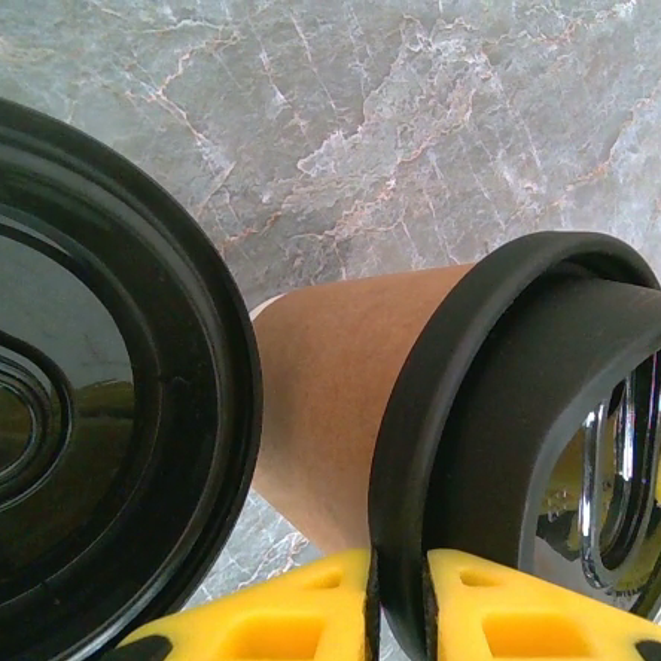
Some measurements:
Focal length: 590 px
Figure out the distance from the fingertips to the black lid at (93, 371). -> approx 6.4cm
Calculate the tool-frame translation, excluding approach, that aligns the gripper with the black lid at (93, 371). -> 5.4cm left; 2.5cm up
